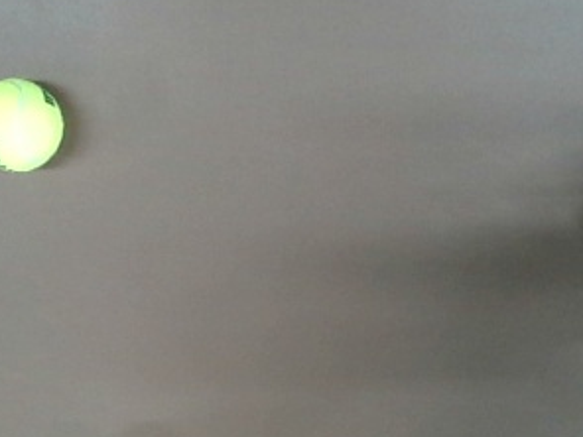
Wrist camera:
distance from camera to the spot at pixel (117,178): 0.594 m
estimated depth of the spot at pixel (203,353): 0.637 m
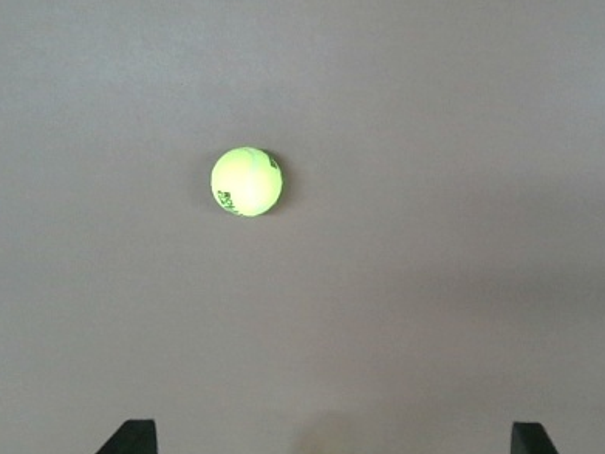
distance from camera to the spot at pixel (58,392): 0.705 m
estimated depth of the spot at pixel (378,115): 0.612 m
